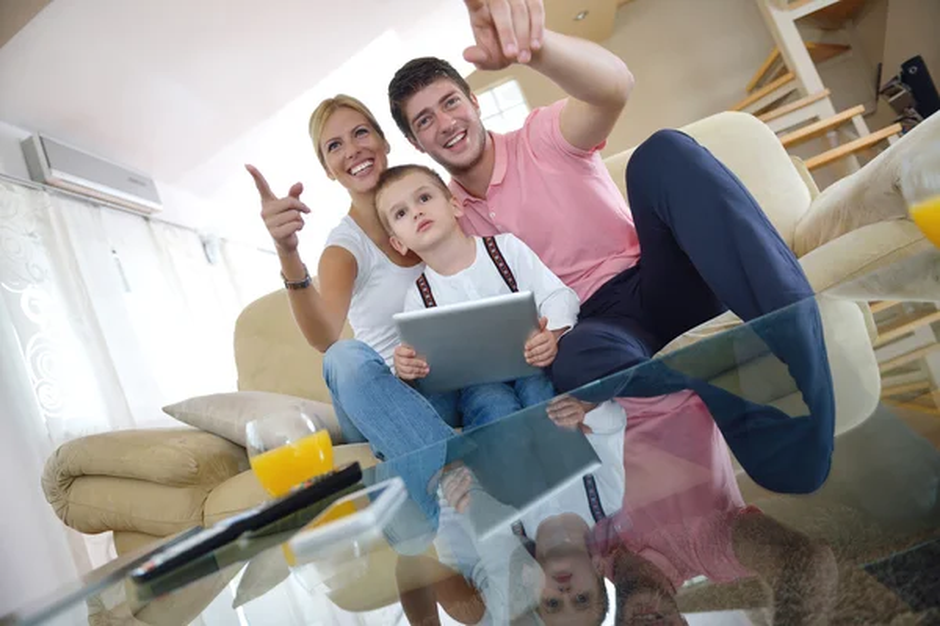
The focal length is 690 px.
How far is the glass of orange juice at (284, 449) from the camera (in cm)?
88.6
